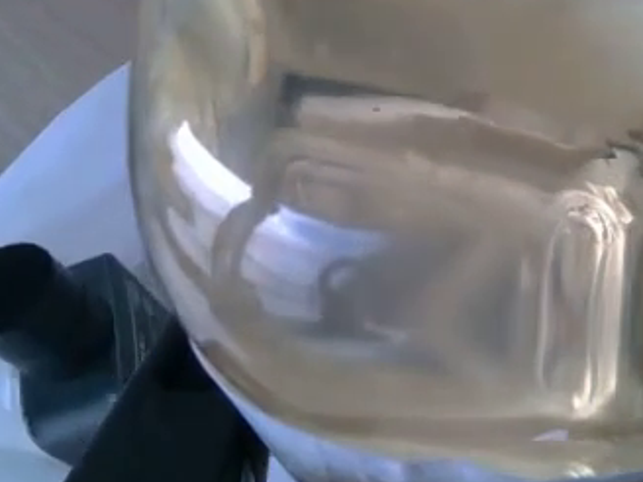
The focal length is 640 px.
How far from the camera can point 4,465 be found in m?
0.21

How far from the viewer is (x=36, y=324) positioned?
193 mm

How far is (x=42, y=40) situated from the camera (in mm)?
491

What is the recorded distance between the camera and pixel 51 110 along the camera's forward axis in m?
0.44

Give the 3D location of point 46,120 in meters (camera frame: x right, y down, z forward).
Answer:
(-0.177, -0.078, 0.433)

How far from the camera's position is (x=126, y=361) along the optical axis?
0.716 ft

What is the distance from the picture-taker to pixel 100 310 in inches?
8.58

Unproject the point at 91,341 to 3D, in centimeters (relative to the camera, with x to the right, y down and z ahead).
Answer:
(-7.2, 3.2, 21.2)

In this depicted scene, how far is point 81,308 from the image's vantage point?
0.680 ft

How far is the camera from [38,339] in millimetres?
196

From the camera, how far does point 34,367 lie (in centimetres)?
20.3
